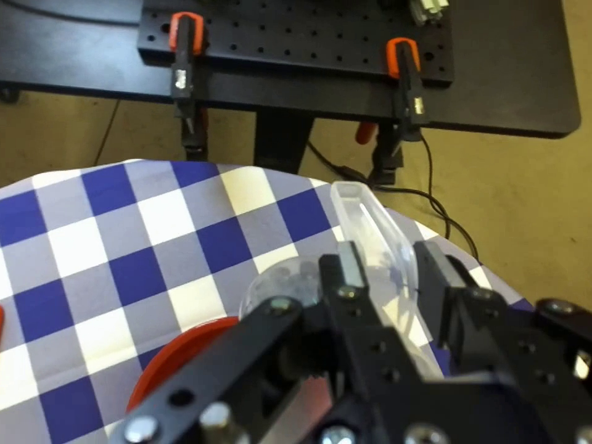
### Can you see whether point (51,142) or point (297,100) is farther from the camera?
Point (51,142)

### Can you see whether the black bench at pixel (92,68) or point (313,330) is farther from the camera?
The black bench at pixel (92,68)

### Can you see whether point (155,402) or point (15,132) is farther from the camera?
Point (15,132)

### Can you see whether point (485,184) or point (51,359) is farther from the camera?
Point (485,184)

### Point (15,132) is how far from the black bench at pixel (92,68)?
96.8cm

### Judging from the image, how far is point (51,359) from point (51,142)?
102.5cm

